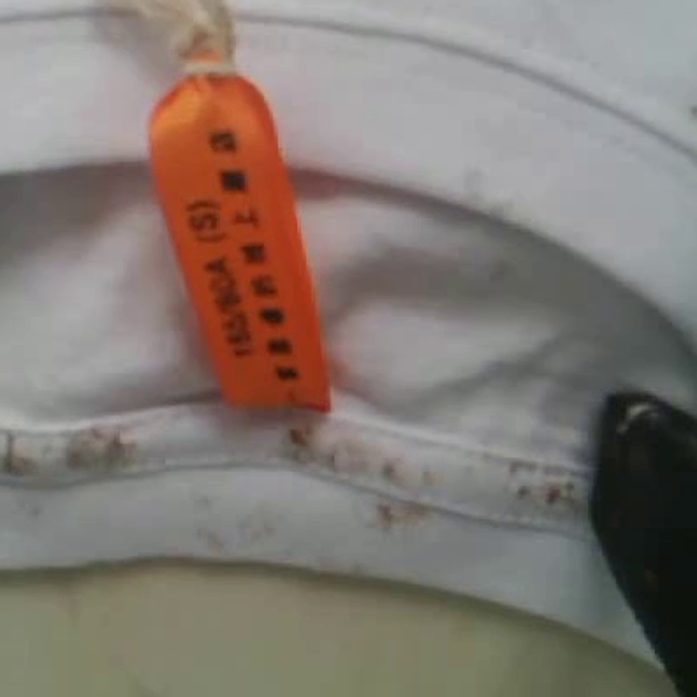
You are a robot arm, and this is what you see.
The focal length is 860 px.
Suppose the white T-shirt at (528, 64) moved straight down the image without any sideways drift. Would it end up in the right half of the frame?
yes
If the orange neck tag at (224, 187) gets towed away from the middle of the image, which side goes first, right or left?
left
